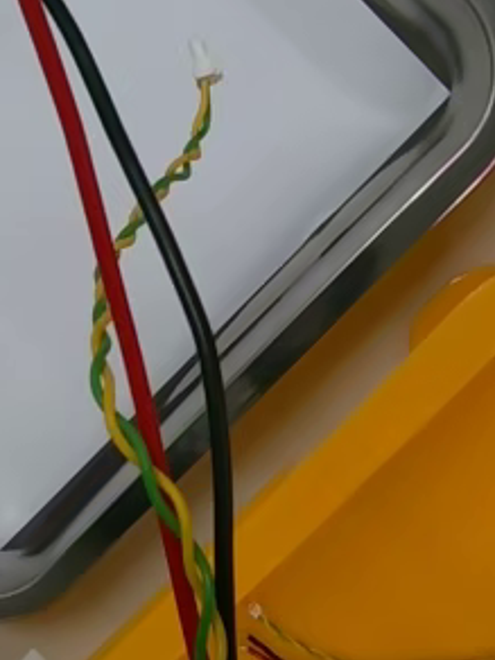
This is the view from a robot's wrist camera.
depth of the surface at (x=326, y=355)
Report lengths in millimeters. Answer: 301 mm
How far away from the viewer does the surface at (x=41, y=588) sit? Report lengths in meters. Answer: 0.281 m
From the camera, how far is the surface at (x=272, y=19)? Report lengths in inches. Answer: 11.1 in
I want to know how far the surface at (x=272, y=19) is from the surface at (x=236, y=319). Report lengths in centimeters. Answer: 9.1 cm
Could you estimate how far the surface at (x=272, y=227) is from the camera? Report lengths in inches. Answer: 11.4 in
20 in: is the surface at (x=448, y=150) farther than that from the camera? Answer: nope
